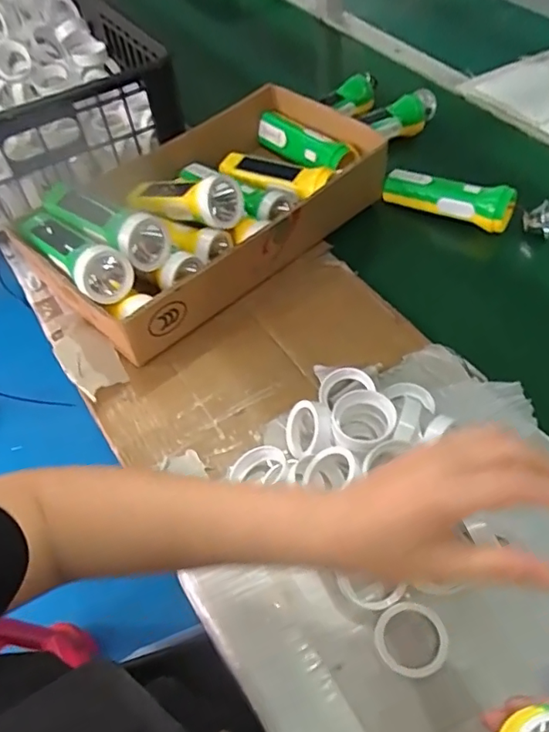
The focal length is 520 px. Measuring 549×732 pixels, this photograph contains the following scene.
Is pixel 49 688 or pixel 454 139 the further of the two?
pixel 454 139

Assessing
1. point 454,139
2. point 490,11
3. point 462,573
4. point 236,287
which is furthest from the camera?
point 490,11

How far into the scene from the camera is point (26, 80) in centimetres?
89.5

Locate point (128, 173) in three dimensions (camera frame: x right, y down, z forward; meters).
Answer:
(-0.193, -0.248, 0.754)

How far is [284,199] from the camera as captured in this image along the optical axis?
2.122ft

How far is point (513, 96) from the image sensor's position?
0.896m

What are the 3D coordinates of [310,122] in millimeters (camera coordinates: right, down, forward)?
(51, -319, 757)

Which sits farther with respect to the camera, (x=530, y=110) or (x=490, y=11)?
(x=490, y=11)

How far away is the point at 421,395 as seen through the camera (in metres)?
0.498

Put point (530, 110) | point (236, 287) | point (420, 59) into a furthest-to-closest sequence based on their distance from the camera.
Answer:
point (420, 59) → point (530, 110) → point (236, 287)

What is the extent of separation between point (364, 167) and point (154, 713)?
0.616 m

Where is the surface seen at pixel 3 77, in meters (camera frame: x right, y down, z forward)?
(-0.404, -0.421, 0.880)

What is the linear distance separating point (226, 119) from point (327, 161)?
0.510 ft

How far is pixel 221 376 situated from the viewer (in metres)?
0.551

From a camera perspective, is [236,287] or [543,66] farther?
[543,66]

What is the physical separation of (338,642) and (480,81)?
36.51 inches

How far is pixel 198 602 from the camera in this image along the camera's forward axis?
395 mm

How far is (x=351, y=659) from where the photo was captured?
0.353m

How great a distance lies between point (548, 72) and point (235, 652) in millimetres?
1038

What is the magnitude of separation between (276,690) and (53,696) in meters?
0.193

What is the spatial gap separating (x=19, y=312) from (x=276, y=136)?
1451mm

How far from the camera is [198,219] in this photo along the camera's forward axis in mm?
618

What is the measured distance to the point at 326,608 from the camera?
0.374 metres
